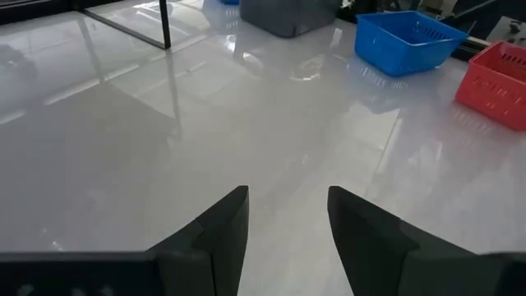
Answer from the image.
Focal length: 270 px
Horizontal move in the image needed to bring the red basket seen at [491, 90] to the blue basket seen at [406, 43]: left.
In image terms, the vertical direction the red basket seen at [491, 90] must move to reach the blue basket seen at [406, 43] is up.
